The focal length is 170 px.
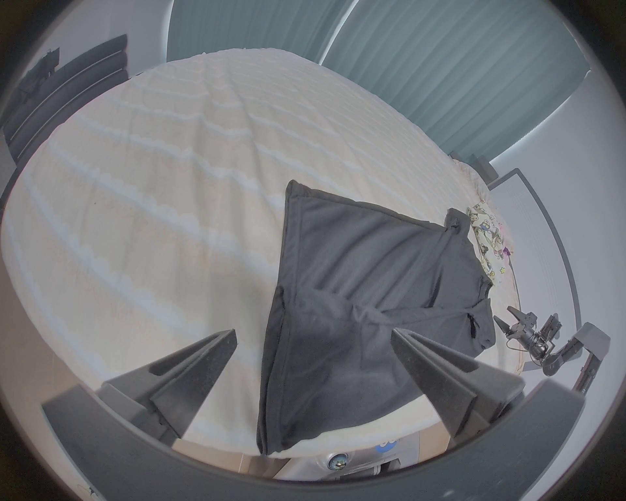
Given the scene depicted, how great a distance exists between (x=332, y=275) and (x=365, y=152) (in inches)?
11.88

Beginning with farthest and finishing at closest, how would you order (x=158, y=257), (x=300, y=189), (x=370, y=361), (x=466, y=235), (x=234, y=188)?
(x=466, y=235) > (x=300, y=189) > (x=234, y=188) > (x=370, y=361) > (x=158, y=257)

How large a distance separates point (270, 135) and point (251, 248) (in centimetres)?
19.4

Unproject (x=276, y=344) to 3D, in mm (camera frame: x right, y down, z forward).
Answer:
(-30, 76, 125)

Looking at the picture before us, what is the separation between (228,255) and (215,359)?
93 millimetres

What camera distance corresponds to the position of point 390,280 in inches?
8.00

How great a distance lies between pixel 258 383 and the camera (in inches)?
4.44

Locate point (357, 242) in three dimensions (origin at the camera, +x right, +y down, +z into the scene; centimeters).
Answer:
(5.4, -1.0, 20.5)

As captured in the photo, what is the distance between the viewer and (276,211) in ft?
0.60

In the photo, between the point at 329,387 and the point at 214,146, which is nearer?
the point at 329,387

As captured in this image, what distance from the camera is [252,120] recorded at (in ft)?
0.75

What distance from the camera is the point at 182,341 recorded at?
0.336 feet

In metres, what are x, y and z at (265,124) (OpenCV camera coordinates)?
(-0.078, -0.210, 0.238)

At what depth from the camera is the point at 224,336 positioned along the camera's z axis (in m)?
0.08

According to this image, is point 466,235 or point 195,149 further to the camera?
point 466,235

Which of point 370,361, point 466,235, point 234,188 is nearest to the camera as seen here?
point 370,361

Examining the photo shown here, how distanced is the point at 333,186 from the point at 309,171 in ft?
0.13

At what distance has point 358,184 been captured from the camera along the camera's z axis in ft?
0.87

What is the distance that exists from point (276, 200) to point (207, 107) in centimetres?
22.6

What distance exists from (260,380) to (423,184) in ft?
1.80

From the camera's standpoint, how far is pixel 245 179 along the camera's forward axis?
6.91 inches

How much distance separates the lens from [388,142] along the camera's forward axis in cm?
43.0

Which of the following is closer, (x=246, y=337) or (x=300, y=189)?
(x=246, y=337)
